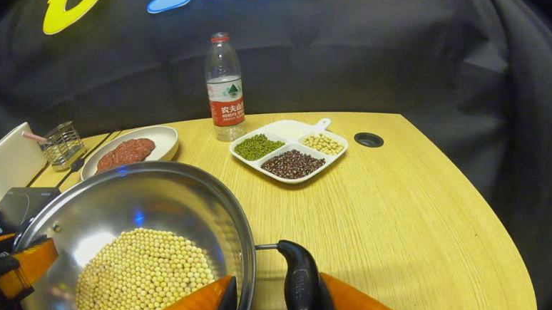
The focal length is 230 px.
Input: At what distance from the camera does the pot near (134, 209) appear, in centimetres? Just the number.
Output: 21.8
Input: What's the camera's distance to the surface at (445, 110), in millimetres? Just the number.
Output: 442
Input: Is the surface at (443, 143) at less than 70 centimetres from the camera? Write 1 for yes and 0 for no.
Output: 1
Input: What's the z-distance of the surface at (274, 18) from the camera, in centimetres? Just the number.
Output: 40.4
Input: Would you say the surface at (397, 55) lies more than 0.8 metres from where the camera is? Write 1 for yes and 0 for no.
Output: 0
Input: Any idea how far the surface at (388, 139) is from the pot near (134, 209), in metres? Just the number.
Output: 0.420
